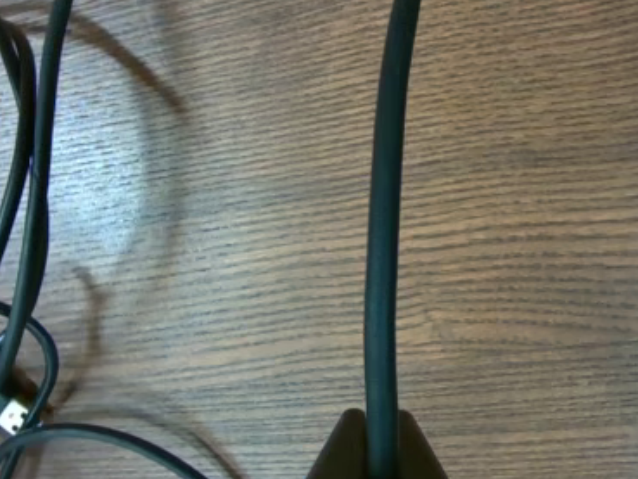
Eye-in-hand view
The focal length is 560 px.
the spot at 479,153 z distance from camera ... 0.144 m
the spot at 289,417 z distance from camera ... 0.170 m
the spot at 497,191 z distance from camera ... 0.144 m
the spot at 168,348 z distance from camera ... 0.178 m
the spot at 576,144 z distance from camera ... 0.137 m
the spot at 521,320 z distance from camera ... 0.147 m
